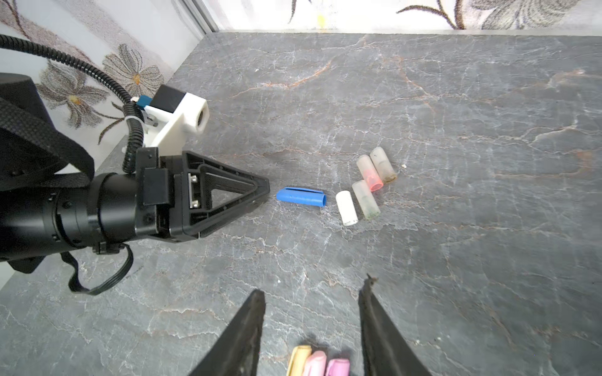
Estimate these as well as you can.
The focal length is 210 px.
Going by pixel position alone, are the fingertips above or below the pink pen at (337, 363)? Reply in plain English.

The fingertips appear above the pink pen at (337, 363) in the picture.

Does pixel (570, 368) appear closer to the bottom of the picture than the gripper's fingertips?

Yes.

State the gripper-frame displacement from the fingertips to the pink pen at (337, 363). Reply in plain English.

Go 24 millimeters right, 108 millimeters down and 29 millimeters forward.

